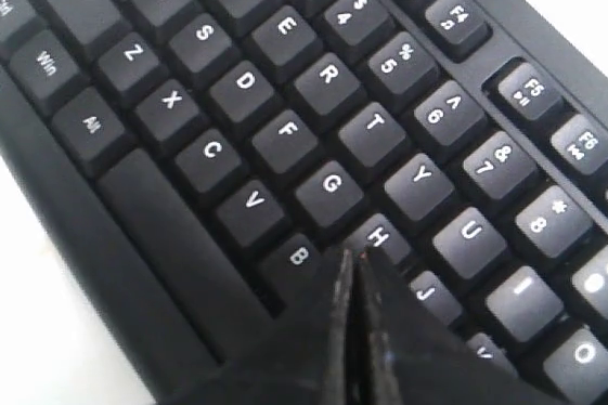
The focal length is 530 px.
- Do I correct left or right to get aligned with the keyboard at (250, 89)? Tell me briefly.
- Going by the photo, left.
- by how far is the keyboard at (250, 89) above or below the gripper axis in the wrist cam image
Roughly is fine. Answer in a sentence.
- Offset is 4 centimetres up.
